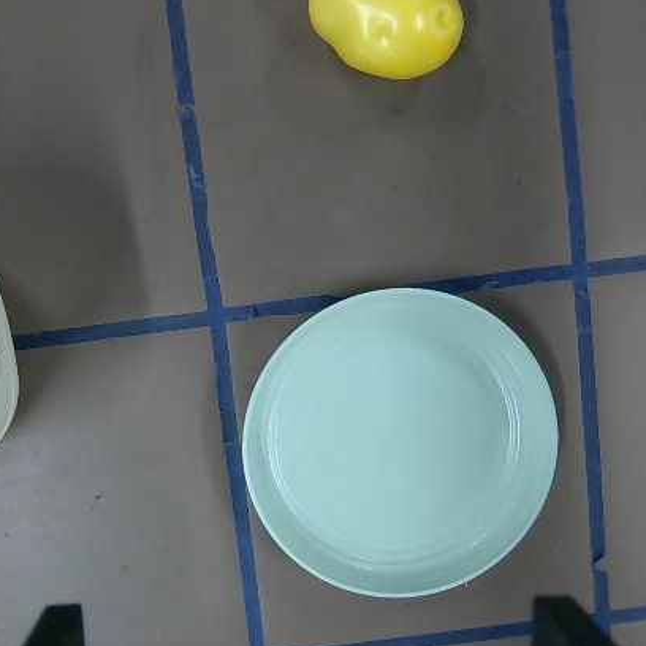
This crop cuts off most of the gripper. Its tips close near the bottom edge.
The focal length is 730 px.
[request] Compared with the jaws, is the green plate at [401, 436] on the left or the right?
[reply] Right
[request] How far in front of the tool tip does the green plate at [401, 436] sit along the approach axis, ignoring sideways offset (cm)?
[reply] 32.1 cm
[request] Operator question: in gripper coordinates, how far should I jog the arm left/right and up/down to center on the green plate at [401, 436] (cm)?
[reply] Right: 8.7 cm / down: 2.8 cm
